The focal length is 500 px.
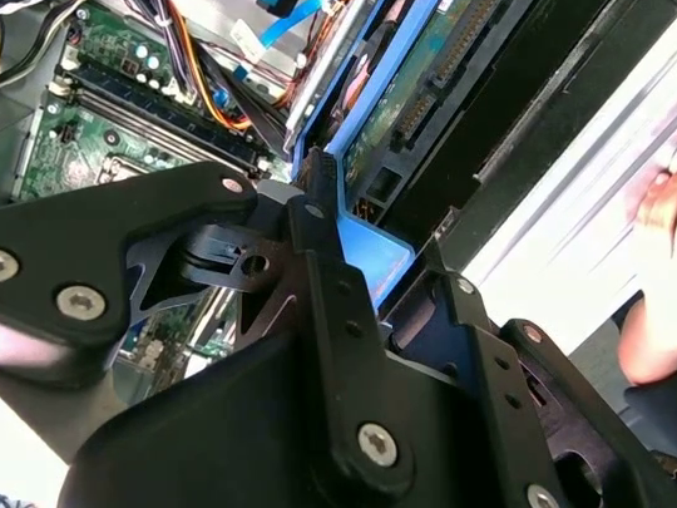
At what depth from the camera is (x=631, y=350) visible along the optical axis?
1.890 feet

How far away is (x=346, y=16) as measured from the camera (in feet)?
0.660

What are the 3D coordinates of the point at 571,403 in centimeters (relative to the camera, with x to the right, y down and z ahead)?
(4.9, 3.1, 10.6)

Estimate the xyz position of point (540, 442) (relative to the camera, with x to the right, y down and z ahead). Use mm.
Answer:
(33, 31, 83)

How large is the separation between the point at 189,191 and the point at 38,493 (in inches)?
2.32

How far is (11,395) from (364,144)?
12.5 centimetres

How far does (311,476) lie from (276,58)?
0.284 meters

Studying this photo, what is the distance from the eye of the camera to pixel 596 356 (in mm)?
1643

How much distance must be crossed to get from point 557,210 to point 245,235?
1.225 feet

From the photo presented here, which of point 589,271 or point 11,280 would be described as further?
point 589,271

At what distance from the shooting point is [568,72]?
195mm

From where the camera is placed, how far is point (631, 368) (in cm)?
60.9

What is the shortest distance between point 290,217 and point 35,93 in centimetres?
33.2

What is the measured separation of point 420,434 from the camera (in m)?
0.080

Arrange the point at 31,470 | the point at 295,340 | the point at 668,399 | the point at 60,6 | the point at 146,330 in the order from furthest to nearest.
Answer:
the point at 668,399 → the point at 146,330 → the point at 60,6 → the point at 295,340 → the point at 31,470

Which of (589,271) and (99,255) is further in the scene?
(589,271)

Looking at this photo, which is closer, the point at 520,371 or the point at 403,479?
the point at 403,479

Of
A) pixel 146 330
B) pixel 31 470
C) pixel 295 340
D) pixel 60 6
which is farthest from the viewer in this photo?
pixel 146 330

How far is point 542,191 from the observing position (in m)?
0.412

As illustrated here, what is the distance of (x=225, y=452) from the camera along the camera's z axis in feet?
0.207

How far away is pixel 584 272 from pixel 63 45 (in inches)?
18.09

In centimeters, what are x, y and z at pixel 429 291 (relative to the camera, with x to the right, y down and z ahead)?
(2.4, 1.0, 13.1)

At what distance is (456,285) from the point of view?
128mm
